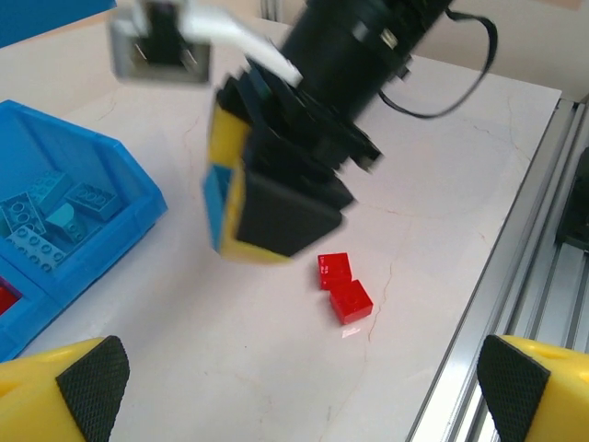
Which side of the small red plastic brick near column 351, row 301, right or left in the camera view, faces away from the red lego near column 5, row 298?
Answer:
right
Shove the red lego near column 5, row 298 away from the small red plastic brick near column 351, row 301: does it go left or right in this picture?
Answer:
left
